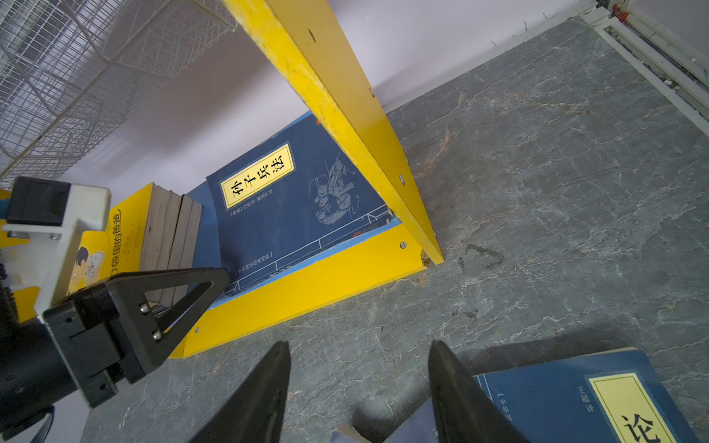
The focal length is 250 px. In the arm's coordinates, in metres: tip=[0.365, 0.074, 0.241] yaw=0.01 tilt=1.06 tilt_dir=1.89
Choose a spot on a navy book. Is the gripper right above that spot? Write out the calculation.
Navy book: at (292, 207)
Where the gripper would land: (457, 359)
Gap right in the image ≈ -0.104 m
Gap up in the image ≈ 0.123 m
Image right, in the arm's axes = (cos(yaw), sin(yaw)) = (cos(0.01), sin(0.01)) = (1.000, 0.010)
Image up, in the arm's axes = (-sin(yaw), cos(yaw)) = (-0.010, 1.000)
Move = gap right * image right + gap up * image up = -0.104 * (1.000, 0.010) + 0.123 * (-0.010, 1.000) = (-0.105, 0.122) m
Target = tip + move = (0.365, 0.074) + (-0.105, 0.122) = (0.260, 0.196) m
Length of the move = sqrt((-0.105)^2 + 0.122^2) = 0.161 m
Lined up (within 0.02 m)? 0.161 >= 0.02, so no
